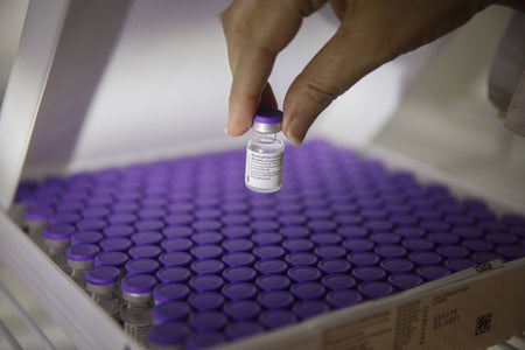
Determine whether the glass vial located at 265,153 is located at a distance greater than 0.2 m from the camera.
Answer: Yes
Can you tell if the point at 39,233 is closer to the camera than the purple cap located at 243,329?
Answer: No
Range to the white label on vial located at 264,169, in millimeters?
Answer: Approx. 425 mm
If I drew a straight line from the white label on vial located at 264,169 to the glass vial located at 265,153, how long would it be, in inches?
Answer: Approx. 0.3 in
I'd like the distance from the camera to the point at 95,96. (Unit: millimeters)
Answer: Approx. 496 mm
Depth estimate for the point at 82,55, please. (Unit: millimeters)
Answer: Approx. 454 mm
